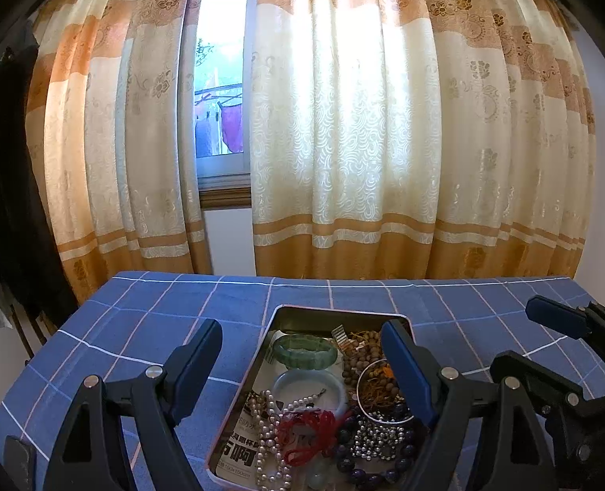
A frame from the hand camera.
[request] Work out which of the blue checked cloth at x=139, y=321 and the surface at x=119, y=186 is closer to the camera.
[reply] the blue checked cloth at x=139, y=321
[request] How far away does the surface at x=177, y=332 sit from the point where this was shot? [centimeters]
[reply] 26.7 cm
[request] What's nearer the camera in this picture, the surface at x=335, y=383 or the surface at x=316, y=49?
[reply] the surface at x=335, y=383
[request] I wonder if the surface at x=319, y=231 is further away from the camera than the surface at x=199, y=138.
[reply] no
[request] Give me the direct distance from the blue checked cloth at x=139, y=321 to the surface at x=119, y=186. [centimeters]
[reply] 53.8 cm
